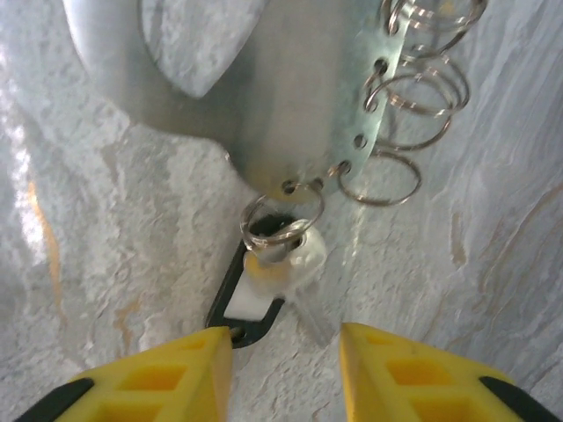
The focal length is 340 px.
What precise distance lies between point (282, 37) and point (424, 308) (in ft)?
0.360

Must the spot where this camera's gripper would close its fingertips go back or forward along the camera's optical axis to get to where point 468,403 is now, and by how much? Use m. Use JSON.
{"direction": "back", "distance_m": 0.036}

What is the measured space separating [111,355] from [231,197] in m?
0.061

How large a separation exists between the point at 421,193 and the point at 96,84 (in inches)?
3.88

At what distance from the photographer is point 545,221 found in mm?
136

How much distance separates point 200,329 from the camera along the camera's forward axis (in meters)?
0.108

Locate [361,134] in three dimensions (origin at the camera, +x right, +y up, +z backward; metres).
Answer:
(0.023, 0.023, -0.100)

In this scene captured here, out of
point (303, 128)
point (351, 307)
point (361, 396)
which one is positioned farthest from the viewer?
point (351, 307)

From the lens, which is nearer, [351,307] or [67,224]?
[67,224]

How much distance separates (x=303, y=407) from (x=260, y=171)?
3.84 inches

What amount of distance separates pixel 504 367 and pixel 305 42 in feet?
0.570

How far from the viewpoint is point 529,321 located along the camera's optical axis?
15.6 cm

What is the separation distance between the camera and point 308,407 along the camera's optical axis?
13.5cm

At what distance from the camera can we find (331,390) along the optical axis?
135 millimetres

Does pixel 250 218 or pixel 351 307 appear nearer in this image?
pixel 250 218

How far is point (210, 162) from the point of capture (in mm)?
91

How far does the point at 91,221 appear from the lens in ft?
0.287

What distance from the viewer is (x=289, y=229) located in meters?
0.100

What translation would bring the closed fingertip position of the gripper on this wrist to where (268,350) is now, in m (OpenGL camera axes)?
(-0.006, -0.013, -0.026)

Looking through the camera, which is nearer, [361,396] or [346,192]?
[361,396]

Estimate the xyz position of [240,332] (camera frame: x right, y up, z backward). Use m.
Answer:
(-0.014, -0.039, -0.111)

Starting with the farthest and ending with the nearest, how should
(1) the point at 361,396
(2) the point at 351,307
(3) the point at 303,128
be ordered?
(2) the point at 351,307 → (3) the point at 303,128 → (1) the point at 361,396

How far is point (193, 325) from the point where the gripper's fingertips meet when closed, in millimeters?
32

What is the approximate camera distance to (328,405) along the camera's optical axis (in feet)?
0.453

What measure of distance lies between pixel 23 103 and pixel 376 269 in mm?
110

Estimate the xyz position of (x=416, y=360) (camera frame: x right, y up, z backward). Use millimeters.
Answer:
(28, -31, -71)

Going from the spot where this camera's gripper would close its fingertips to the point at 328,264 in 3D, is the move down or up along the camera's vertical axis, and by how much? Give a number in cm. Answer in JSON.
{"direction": "up", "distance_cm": 1.8}
